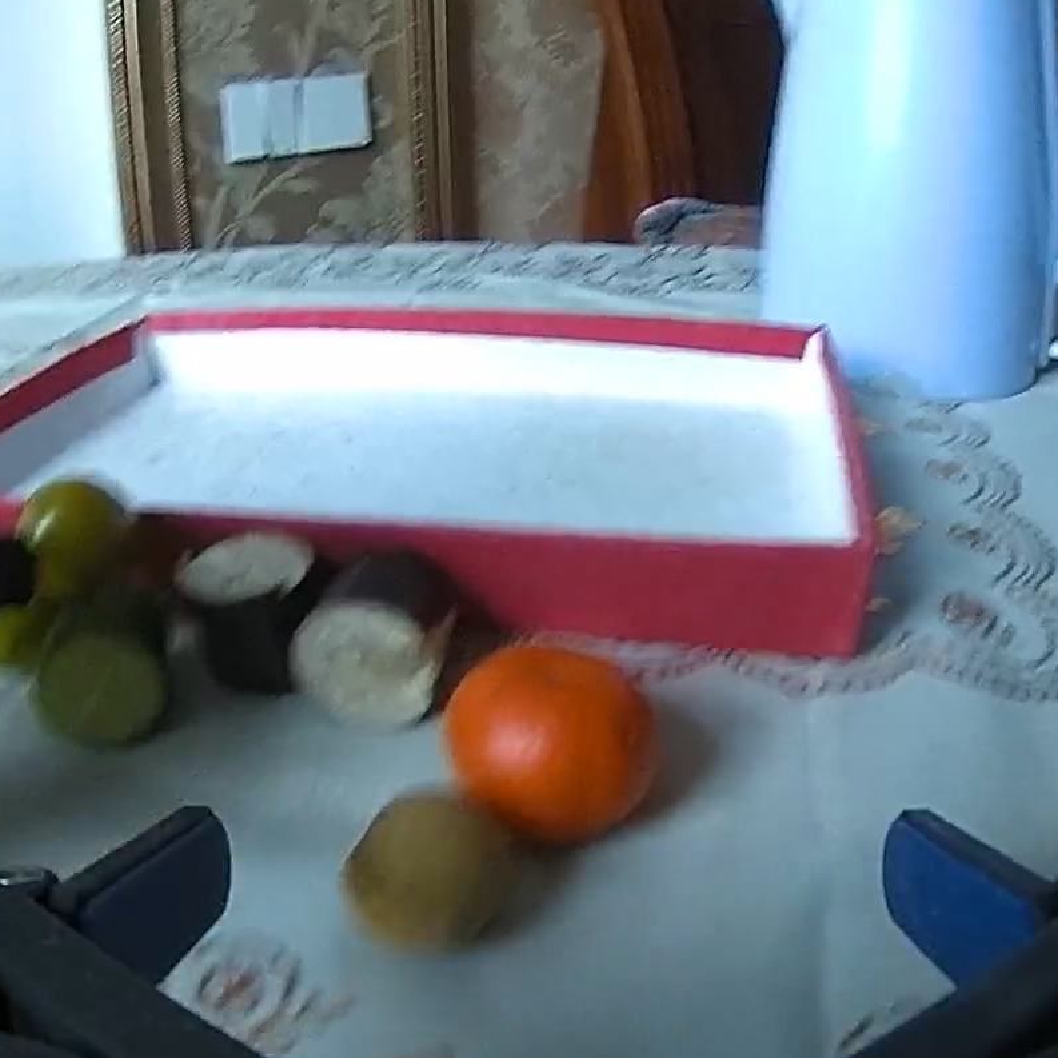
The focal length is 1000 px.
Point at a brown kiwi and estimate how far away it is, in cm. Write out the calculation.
Location: (427, 869)
Edges: (366, 831), (496, 921)
Span in pixels = √((496 - 366)² + (921 - 831)²) = 158 px
True span ≈ 2.8 cm
Distance from the camera = focal length × true span / span in pixels = 1000 × 2.8 / 158 = 17.7 cm
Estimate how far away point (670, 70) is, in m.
1.22
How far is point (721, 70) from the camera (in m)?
1.27
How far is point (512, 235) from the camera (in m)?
1.32
